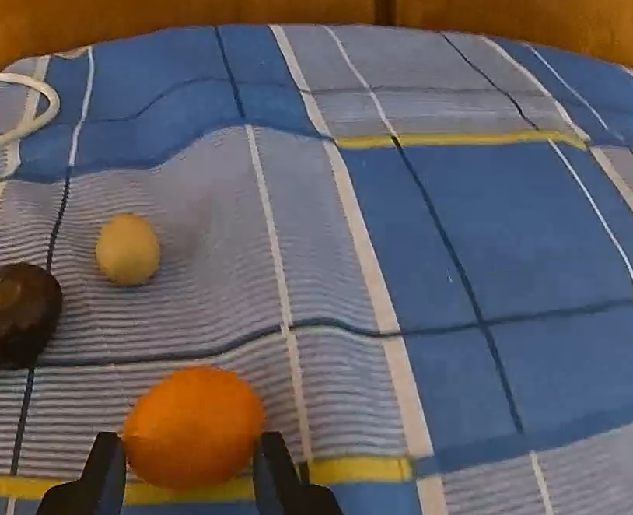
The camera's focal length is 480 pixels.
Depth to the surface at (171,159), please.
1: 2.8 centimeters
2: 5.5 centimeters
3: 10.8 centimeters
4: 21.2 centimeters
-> 4
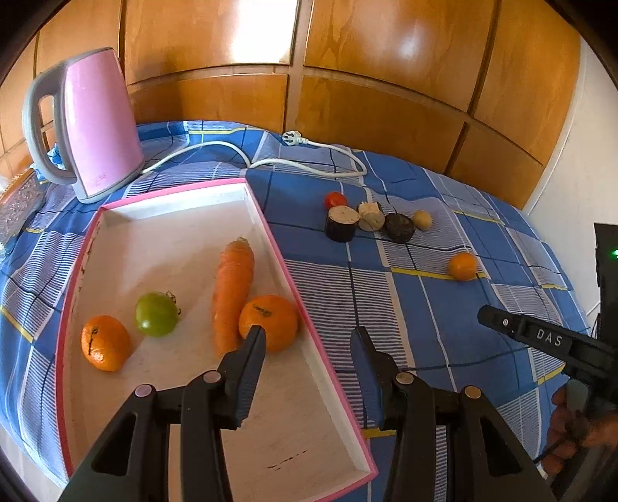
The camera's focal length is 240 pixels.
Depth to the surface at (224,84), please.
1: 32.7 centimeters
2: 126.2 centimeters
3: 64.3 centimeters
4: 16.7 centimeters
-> 1
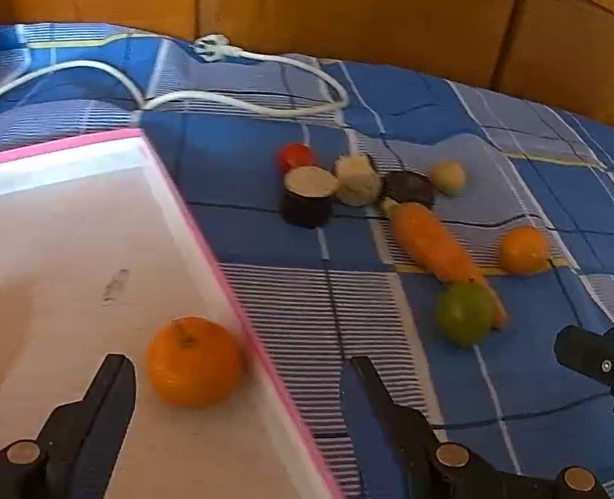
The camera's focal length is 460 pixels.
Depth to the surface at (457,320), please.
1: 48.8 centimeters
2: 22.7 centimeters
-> 2
